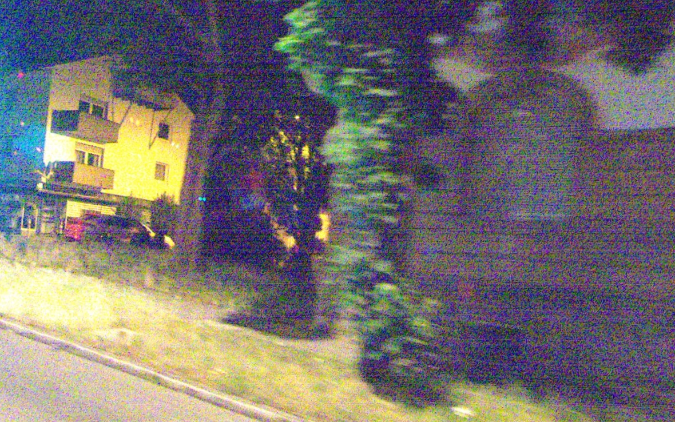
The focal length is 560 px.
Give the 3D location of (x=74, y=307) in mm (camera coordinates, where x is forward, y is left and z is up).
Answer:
(7368, 3472, -1233)

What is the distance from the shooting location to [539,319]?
7.16m

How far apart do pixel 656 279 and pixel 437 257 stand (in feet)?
8.86

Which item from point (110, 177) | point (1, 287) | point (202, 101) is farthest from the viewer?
point (110, 177)

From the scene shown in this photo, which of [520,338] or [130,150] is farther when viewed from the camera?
[130,150]

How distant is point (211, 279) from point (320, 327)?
4.49m

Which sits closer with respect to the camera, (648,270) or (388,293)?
(388,293)

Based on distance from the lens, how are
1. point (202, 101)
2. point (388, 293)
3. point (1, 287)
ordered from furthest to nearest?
1. point (202, 101)
2. point (1, 287)
3. point (388, 293)

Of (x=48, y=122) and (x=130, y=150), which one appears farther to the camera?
(x=130, y=150)

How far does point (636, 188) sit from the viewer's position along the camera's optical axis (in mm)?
6812

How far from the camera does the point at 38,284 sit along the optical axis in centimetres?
855

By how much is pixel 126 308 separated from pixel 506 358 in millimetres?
5190

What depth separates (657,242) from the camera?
6670 mm

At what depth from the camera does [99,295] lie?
8655 mm

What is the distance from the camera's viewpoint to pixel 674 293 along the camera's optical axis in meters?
6.49

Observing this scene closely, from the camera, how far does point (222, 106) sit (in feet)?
43.4

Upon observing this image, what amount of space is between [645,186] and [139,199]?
97.5 ft

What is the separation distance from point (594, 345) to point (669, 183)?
202 centimetres

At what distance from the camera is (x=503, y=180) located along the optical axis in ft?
25.6

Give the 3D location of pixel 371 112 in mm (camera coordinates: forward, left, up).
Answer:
(5493, -326, 905)

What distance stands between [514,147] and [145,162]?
3255 cm

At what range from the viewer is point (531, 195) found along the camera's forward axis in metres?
7.60

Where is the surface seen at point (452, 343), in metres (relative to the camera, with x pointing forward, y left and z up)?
(7.67, -1.57, -1.75)
